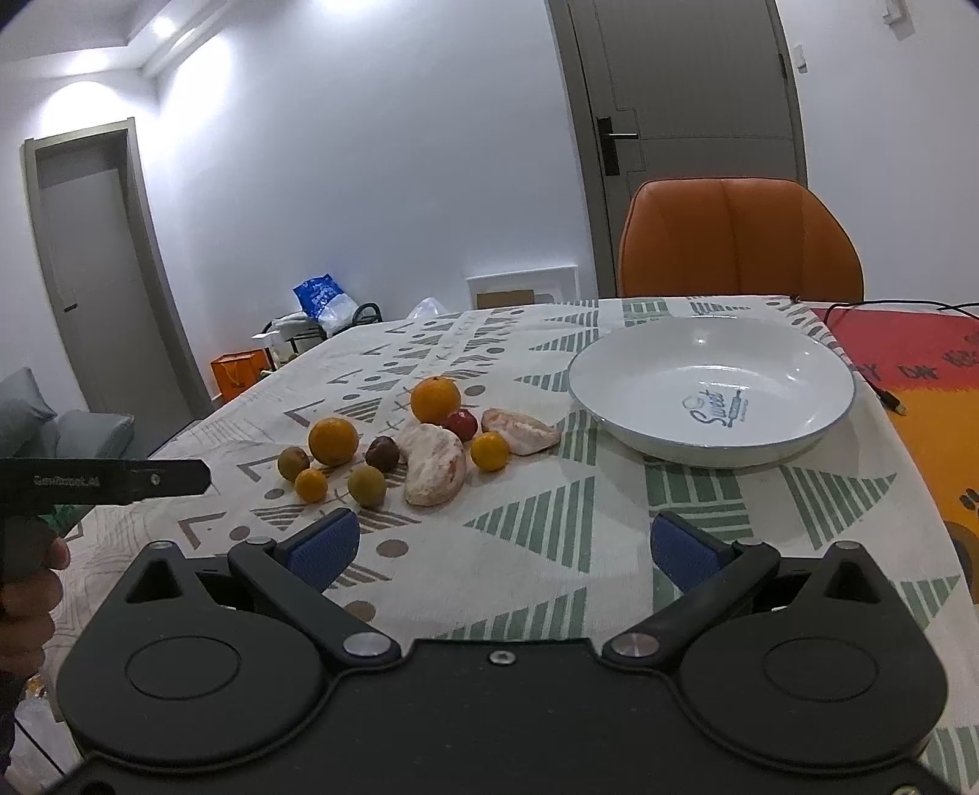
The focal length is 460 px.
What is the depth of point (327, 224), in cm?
193.9
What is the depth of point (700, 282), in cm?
74.6
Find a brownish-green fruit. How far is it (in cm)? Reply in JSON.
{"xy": [365, 484], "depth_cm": 27.8}
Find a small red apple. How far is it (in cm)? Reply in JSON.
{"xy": [460, 421], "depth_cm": 33.3}
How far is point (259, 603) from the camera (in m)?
0.07
